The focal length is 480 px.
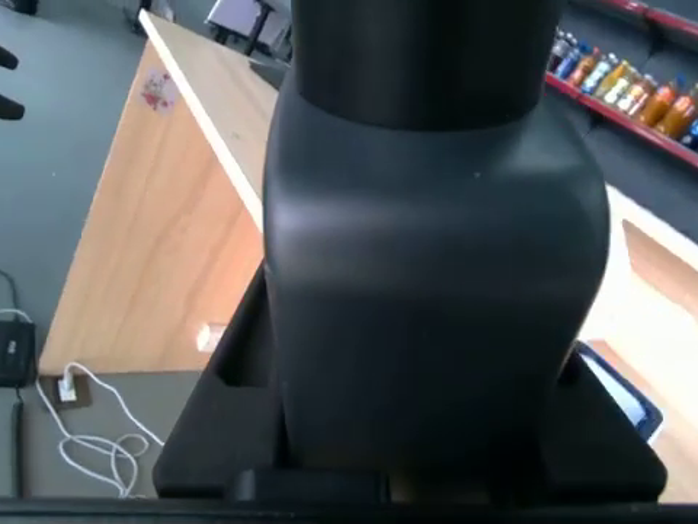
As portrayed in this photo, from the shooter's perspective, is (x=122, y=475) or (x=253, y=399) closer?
(x=253, y=399)

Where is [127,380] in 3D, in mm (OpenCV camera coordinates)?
(-663, 354, 1418)

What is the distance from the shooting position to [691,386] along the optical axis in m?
0.619

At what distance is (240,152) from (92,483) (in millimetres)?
1025

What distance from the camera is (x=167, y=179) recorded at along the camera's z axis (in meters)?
1.079

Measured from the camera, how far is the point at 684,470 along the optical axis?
1.613ft

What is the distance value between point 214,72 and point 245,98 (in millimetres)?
84

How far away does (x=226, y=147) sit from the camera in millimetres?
558

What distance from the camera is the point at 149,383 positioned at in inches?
56.77

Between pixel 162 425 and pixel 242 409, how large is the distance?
1.443 meters

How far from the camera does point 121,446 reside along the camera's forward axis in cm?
126.0

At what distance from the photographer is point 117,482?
1184 mm

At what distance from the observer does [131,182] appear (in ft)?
3.435

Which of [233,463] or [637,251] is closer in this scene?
[233,463]

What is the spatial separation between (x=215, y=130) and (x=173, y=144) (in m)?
0.506

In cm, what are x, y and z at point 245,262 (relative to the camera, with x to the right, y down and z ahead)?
(-28.7, 0.1, 131.4)

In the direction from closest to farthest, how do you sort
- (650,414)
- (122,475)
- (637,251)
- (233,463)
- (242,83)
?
(233,463) → (650,414) → (637,251) → (242,83) → (122,475)

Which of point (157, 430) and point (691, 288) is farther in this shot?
point (157, 430)

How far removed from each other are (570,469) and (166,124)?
106.7 cm

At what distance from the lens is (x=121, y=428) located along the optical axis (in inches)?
51.19

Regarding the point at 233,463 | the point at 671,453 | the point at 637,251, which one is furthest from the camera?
the point at 637,251

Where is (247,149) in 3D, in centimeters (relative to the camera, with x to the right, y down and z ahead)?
(-12.7, -14.1, 59.6)

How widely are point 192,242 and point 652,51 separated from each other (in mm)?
2276
